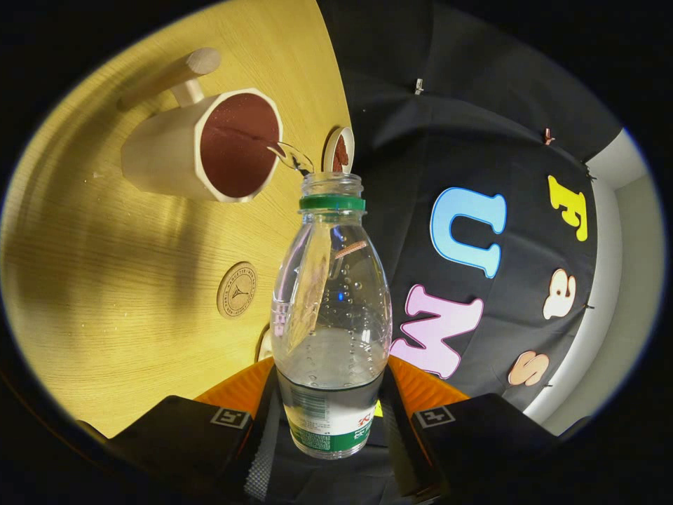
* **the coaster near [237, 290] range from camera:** 29.7 cm
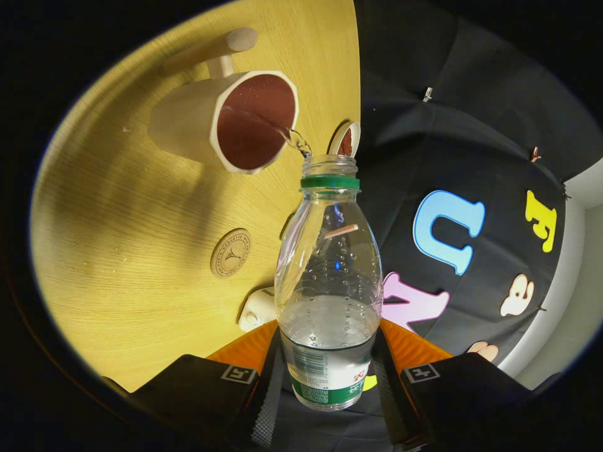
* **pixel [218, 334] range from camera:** 32.9 cm
